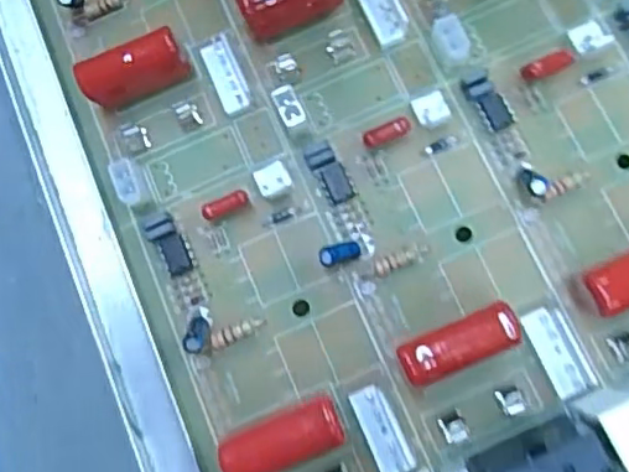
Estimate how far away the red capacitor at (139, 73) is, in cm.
18.3
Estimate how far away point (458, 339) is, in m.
0.157
